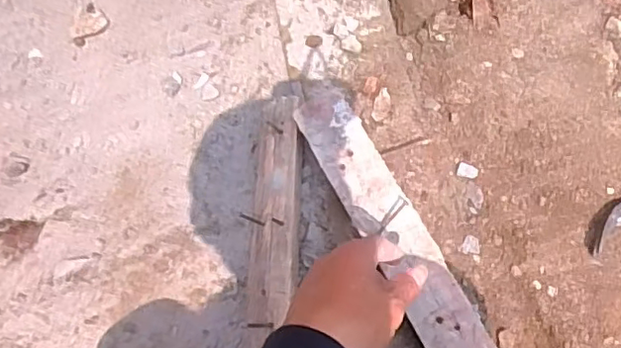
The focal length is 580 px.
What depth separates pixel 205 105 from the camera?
779mm

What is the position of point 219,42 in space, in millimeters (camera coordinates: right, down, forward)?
(-115, -176, 798)

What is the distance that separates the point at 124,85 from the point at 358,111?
320mm

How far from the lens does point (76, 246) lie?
2.286ft

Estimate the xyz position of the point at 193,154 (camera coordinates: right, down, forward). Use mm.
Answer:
(-139, -25, 762)

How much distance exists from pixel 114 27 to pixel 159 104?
145 mm

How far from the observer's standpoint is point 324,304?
15.03 inches

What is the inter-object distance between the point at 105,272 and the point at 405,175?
13.49 inches

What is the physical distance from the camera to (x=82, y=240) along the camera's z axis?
700mm

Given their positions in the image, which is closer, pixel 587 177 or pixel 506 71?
pixel 587 177

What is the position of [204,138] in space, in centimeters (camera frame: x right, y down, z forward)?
(-12.8, -4.5, 76.9)

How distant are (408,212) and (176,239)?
0.886 ft

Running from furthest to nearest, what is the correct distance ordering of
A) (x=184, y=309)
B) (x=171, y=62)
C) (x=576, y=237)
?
(x=171, y=62), (x=184, y=309), (x=576, y=237)

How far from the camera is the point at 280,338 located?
0.365 m

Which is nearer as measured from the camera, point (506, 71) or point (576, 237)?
point (576, 237)

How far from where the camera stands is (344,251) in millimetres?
425

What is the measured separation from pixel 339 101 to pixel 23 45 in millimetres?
466

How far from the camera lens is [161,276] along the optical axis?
680 mm

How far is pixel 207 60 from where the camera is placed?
2.605ft

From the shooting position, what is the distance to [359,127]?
62.2cm

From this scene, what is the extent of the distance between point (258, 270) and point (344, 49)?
0.279m

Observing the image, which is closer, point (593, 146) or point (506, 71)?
point (593, 146)

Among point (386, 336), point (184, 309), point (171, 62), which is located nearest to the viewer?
point (386, 336)
